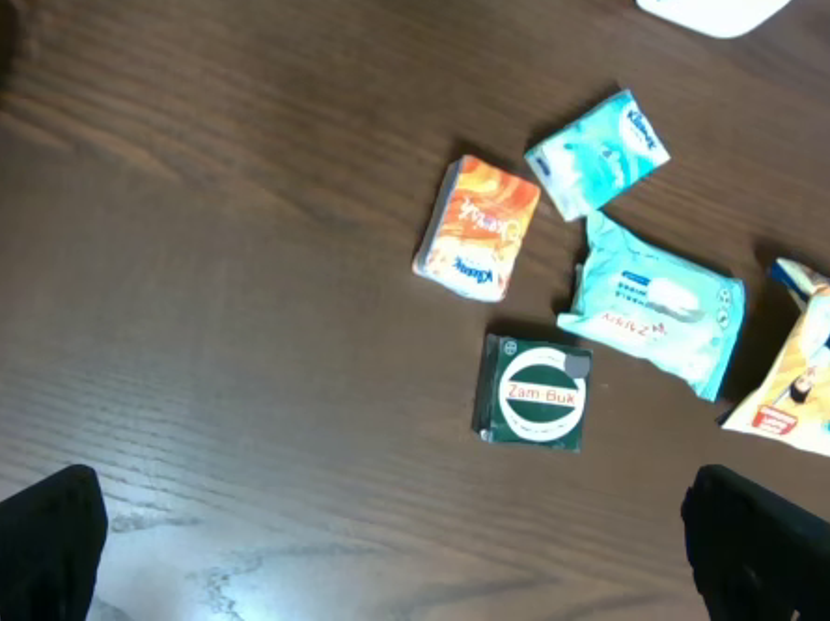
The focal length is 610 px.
The arm's lateral step to align the jaws with the small teal pack @ (590, 163) is twelve centimetres right.
The side of the gripper that the orange packet is on is the right.
The off-center distance of the teal wipes pouch @ (655, 306) from the gripper centerline is sixteen centimetres right.
The depth of the orange packet is thirty-five centimetres.
